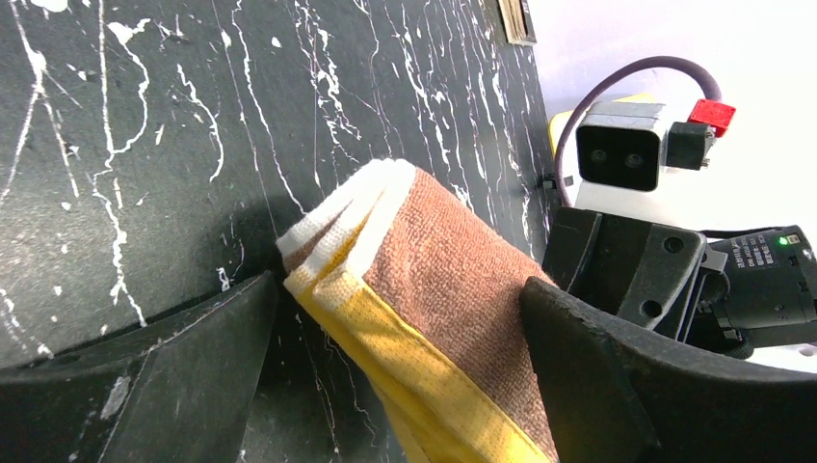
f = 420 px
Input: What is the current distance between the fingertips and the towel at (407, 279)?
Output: About 0.022 meters
